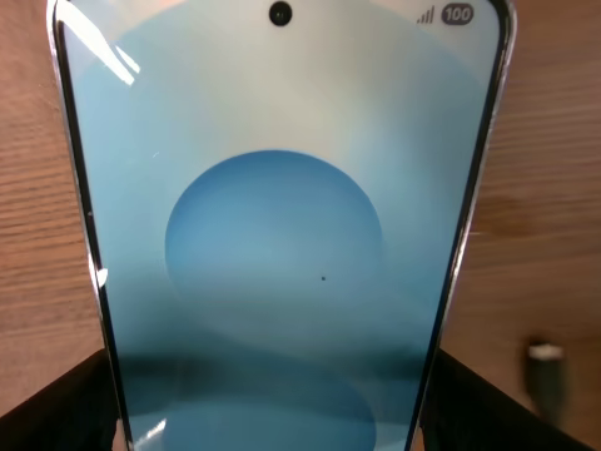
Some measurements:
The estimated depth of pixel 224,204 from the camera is 2.7 inches.
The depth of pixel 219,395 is 3.2 inches.
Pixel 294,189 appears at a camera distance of 2.7 inches.
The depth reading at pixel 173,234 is 2.8 inches.
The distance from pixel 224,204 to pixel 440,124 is 1.5 inches.
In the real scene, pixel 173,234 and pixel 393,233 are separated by 1.5 inches, point to point.
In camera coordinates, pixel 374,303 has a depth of 3.1 inches.
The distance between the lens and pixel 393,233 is 2.9 inches.
